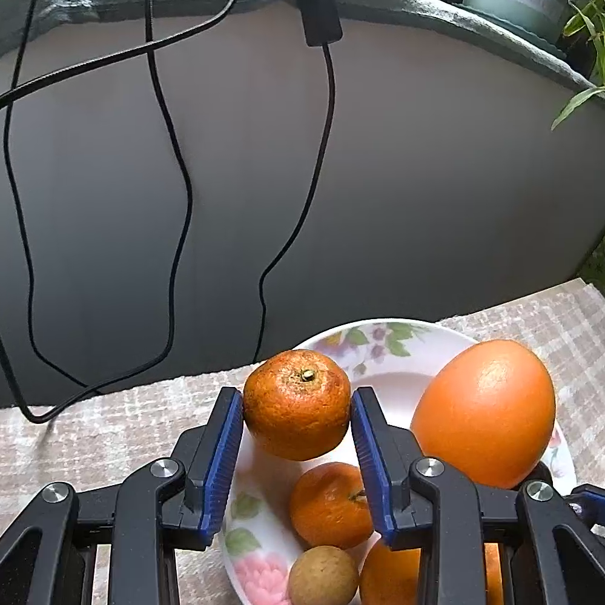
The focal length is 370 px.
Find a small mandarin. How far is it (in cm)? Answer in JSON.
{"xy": [297, 406], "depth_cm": 11.0}
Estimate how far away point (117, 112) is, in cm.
18.9
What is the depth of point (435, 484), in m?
0.071
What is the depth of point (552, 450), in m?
0.154
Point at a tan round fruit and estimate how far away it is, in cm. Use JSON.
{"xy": [323, 581], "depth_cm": 9.9}
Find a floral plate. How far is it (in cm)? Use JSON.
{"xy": [257, 560], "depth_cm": 11.1}
